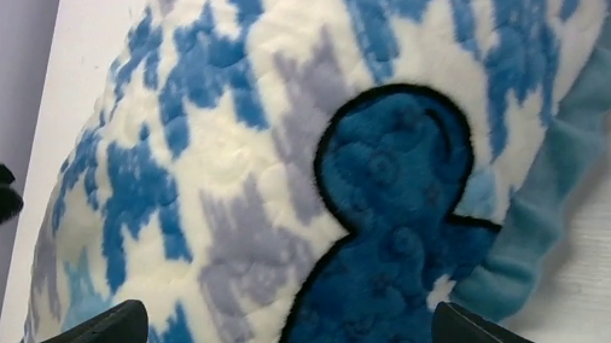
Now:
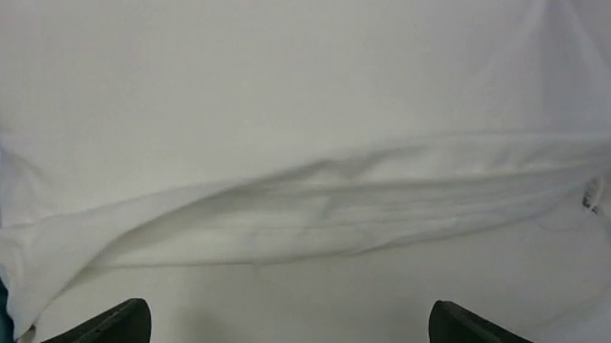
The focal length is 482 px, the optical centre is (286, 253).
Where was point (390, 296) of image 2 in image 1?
out of view
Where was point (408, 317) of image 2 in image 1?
out of view
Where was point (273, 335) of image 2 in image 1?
out of view
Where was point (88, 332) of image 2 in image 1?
on the gripper
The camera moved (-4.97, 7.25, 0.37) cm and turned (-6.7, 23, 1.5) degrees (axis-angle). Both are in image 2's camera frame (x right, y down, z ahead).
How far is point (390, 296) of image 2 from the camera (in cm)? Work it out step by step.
Match in image 1: out of view, so can't triangulate
Estimated depth ≈ 20.3 cm
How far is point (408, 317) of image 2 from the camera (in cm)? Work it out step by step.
Match in image 1: out of view, so can't triangulate
Estimated depth ≈ 20.3 cm
